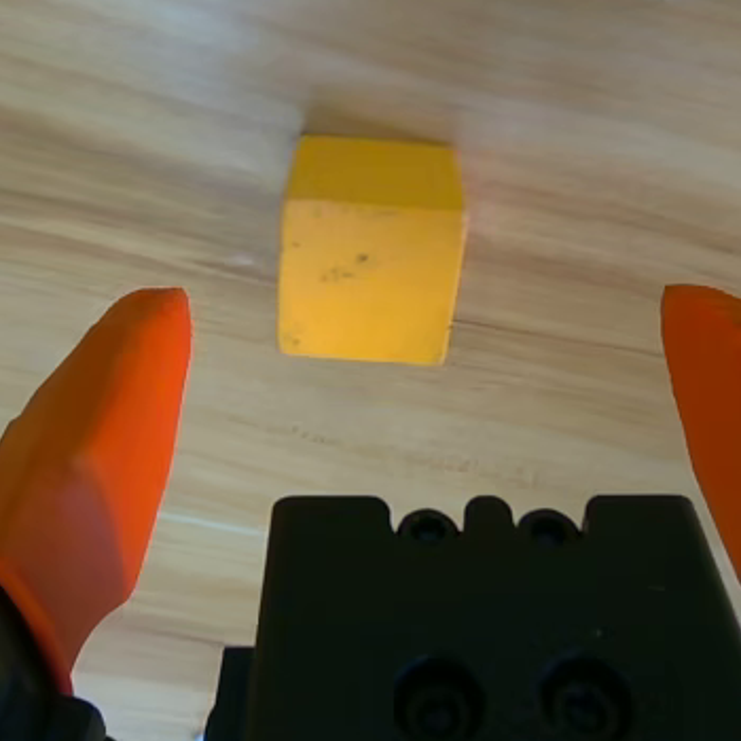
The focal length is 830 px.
[request] I'm curious how wide the yellow cube is.
[reply] 3.9 cm
[request] How far away from the viewer does the yellow cube sit?
[reply] 17.6 cm
